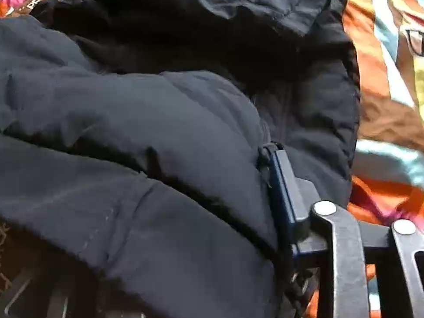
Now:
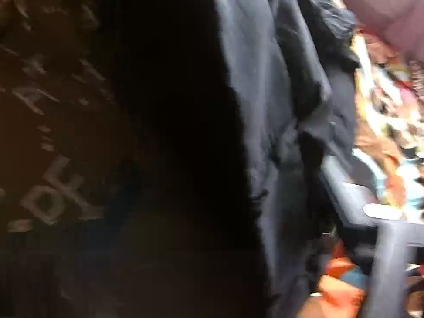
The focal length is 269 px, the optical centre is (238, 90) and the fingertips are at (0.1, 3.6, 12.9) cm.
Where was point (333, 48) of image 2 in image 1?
[302, 45]
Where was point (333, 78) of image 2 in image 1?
[315, 78]
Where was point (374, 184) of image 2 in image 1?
[405, 171]
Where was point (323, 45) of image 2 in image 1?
[292, 49]
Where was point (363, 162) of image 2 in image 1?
[382, 154]
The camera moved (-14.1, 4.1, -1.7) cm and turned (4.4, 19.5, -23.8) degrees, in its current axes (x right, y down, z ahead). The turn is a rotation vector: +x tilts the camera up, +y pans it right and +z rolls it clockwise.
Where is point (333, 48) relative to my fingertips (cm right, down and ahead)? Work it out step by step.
Same point in image 1: (302, 45)
Lens distortion: small
Corrected for the turn = (302, 45) rotated by (-4.4, -19.5, 23.8) degrees = (220, 77)
Disparity in x = 220 - 333 = -113 px
Pixels from centre = 220 - 238 = -18 px
Depth = (focal length × move right - pixels from centre × move ahead) / disparity = (269 × (-14.1) - (-18) × (-1.7)) / (-113) = (-3792.9 - 30.6) / (-113) = -3823.5 / (-113) = 33.8 cm
Right of the camera ≈ 12.7 cm
Down from the camera ≈ -5.5 cm
Offset = (right, down, depth) - fingertips = (12.7, -5.5, 33.8) - (0.1, 3.6, 12.9) = (12.6, -9.1, 20.9) cm
If I closed now, would that point be between the fingertips? no
